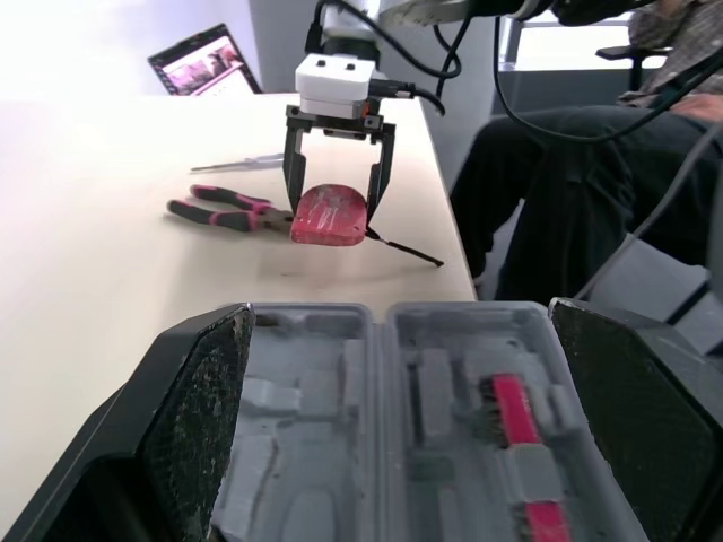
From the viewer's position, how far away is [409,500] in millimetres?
219

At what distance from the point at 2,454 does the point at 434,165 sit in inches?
17.29

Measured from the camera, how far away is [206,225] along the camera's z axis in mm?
418

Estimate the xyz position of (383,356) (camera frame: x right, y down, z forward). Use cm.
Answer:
(1.4, 5.1, 28.2)

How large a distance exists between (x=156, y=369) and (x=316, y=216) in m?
0.270

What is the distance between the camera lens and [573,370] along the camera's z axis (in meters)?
0.097

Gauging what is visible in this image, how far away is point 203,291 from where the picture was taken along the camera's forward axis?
13.78 inches

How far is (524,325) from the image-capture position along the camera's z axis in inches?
11.98

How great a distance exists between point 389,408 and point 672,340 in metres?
0.197

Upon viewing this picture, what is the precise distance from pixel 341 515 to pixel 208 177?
38.6 cm

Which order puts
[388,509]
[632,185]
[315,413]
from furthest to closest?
[632,185], [315,413], [388,509]

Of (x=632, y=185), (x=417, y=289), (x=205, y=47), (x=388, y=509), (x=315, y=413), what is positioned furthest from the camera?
(x=205, y=47)

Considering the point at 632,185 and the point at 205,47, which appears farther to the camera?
the point at 205,47

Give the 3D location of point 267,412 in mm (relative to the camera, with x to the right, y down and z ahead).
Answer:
(-55, 80, 258)

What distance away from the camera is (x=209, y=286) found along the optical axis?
1.164ft

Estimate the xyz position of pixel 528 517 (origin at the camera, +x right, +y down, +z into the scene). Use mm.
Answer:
(80, 116, 210)

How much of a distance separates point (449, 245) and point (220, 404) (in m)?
0.327

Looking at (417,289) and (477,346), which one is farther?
(417,289)

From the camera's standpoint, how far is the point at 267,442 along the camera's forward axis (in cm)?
24.5

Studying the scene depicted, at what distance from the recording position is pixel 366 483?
22.1 centimetres

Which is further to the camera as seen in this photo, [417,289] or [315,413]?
[417,289]

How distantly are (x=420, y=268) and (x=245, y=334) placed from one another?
277 mm

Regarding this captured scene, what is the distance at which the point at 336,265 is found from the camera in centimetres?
37.3
